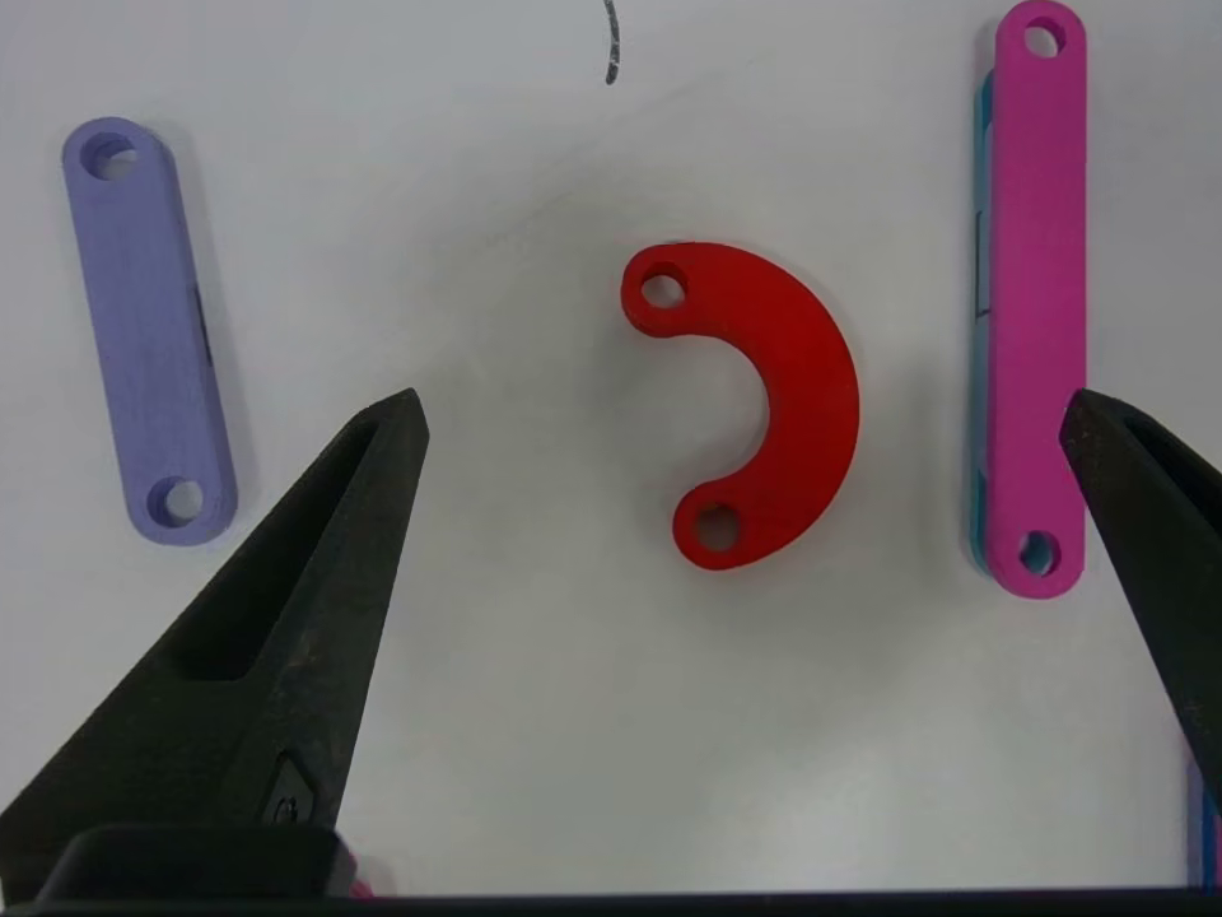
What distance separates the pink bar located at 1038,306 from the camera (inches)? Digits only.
7.0
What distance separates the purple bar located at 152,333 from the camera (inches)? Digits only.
6.3
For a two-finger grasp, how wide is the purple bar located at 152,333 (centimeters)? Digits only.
2.0
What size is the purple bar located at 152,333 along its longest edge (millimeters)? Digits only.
89
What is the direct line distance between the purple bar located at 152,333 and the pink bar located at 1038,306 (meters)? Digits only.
0.182
